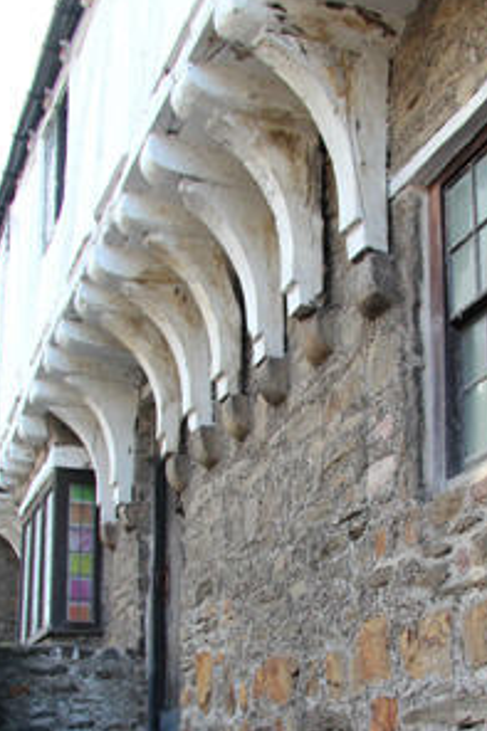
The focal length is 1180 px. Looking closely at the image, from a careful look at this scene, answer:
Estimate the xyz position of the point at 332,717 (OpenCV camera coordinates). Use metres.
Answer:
(0.38, 1.53, 5.00)

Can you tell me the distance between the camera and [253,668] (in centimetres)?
610

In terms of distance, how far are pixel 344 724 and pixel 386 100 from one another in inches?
107

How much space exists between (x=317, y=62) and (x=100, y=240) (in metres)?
2.63

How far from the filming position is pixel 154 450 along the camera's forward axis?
32.4ft

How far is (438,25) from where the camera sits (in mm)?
5004

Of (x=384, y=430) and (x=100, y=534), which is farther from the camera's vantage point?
(x=100, y=534)

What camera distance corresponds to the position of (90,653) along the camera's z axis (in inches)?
334

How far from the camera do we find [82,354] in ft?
31.0

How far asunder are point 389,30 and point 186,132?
1405mm

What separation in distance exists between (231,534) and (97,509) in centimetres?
446

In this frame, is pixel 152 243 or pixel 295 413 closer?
pixel 295 413

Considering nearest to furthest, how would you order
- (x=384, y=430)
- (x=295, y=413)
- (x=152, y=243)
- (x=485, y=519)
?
(x=485, y=519), (x=384, y=430), (x=295, y=413), (x=152, y=243)

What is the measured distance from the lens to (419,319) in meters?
4.87

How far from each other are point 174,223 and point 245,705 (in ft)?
9.14

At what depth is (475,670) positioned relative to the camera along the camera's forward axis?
391 centimetres

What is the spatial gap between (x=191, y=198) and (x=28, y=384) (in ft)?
13.9

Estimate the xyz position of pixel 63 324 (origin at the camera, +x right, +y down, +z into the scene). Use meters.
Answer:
(-1.32, -0.29, 8.86)

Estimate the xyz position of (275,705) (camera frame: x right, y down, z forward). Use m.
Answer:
(0.15, 1.68, 5.72)

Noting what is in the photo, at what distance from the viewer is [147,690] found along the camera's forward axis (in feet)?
28.1

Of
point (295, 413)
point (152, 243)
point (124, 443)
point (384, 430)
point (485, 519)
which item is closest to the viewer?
point (485, 519)

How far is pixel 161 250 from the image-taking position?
7.29 meters

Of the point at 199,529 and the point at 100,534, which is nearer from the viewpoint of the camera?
the point at 199,529
